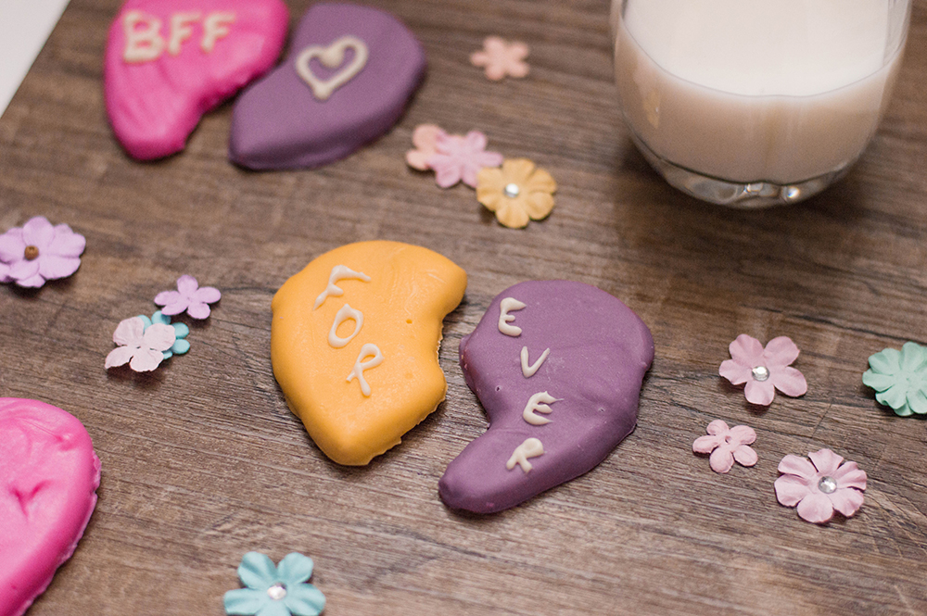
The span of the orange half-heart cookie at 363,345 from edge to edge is 5 centimetres.
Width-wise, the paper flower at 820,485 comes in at 2 centimetres.
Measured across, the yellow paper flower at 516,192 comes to 2 centimetres.
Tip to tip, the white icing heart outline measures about 2 centimetres.
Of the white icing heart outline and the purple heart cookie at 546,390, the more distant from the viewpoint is the white icing heart outline.
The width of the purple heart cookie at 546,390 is 5 centimetres.
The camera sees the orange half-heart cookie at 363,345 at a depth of 35 centimetres.
